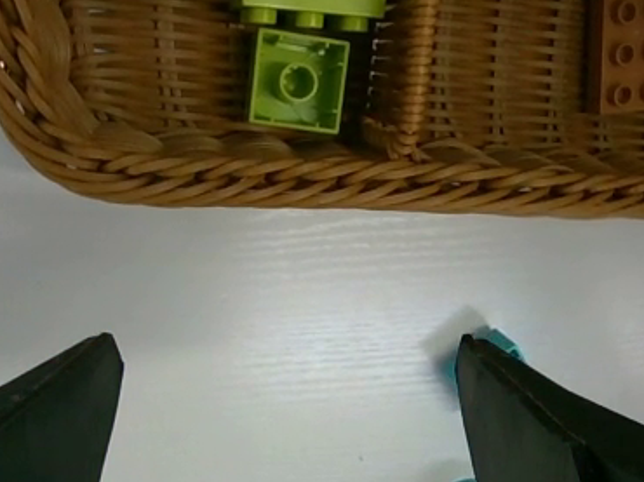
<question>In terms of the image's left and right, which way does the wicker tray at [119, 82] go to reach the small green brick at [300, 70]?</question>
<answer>right</answer>
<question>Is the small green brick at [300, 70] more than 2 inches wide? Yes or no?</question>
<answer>No</answer>
